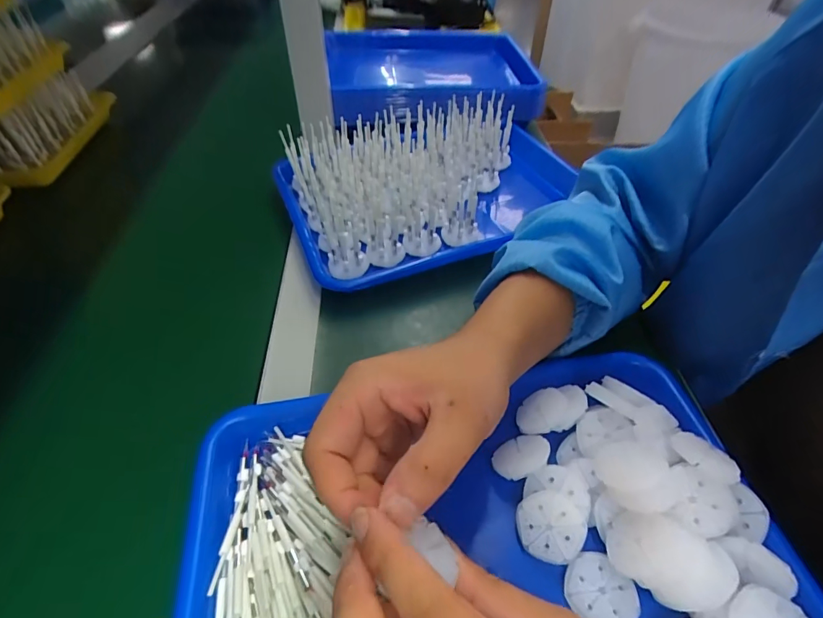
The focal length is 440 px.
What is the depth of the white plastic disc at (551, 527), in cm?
26.2
